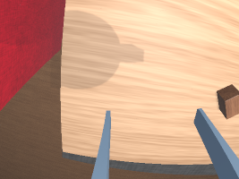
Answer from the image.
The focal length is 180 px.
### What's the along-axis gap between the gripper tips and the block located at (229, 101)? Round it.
10 cm

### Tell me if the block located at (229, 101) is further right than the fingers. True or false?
True

